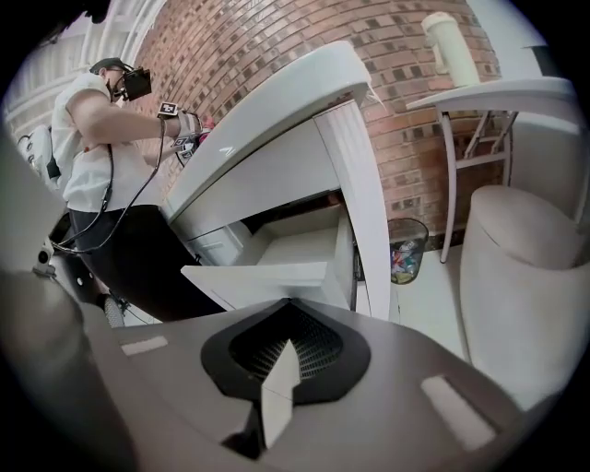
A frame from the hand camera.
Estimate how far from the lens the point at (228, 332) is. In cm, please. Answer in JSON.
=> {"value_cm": 5.6}
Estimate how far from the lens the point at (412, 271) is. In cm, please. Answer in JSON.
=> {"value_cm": 46.7}
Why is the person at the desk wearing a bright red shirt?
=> The shirt is white, not red.
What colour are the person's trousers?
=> The trousers are black.
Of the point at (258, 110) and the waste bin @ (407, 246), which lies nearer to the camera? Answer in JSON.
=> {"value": "point at (258, 110)"}
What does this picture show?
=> A fisheye view shows a person in a white top and a head-mounted device standing at a white desk with an open drawer, in front of a brick wall.
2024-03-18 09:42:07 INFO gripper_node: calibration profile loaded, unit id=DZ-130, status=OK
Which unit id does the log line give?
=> DZ-130
